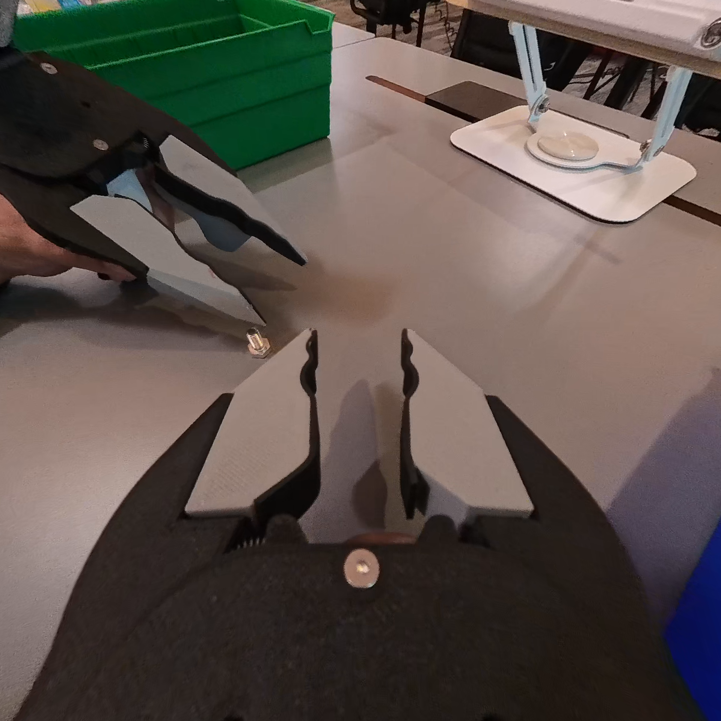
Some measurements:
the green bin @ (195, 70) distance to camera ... 26 cm
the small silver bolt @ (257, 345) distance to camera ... 20 cm
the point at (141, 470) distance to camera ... 17 cm
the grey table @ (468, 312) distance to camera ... 23 cm
